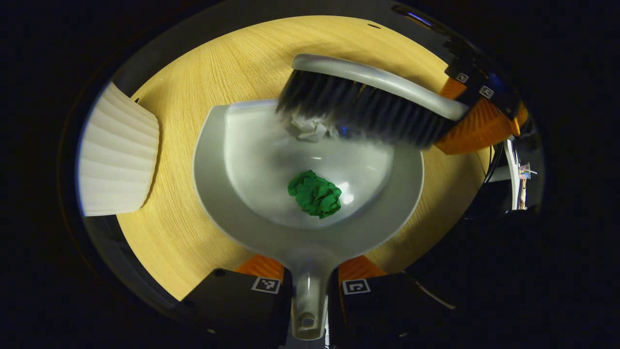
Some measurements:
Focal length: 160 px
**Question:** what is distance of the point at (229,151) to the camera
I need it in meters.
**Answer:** About 0.158 m

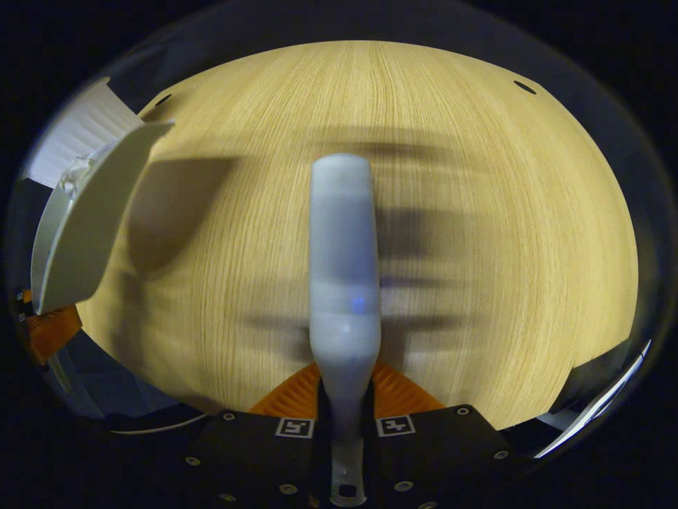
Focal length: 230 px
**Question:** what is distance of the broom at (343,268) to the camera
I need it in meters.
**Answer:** About 0.103 m

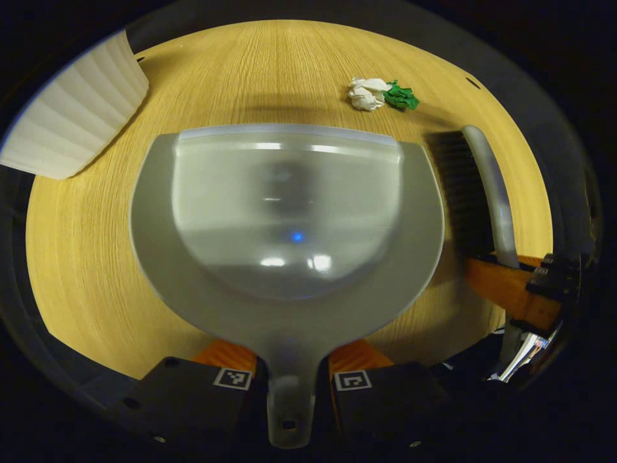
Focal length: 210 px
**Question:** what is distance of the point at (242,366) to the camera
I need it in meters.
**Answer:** About 0.074 m

